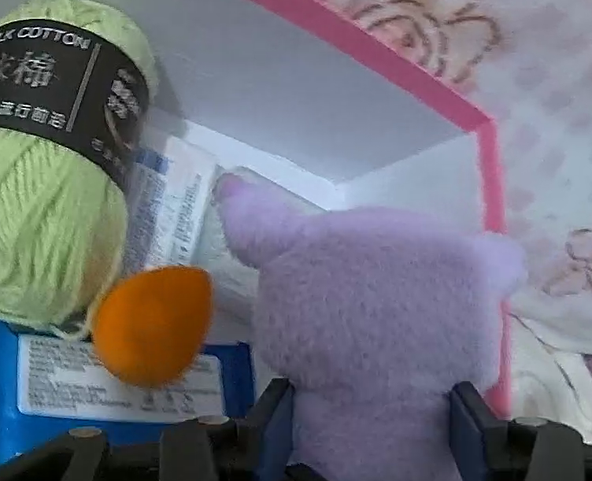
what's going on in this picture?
a gripper is around a fuzzy purple plush toy over a white box with a pink rim that holds yarn, an orange teardrop-shaped item and some packets.

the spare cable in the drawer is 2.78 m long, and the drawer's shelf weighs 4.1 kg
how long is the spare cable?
2.78 m

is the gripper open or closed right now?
partly open, around the plush toy

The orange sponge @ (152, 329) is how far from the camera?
0.192 m

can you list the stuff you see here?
purple plush, green yarn, orange teardrop-shaped item, blue packet, white packets, pink-rimmed box

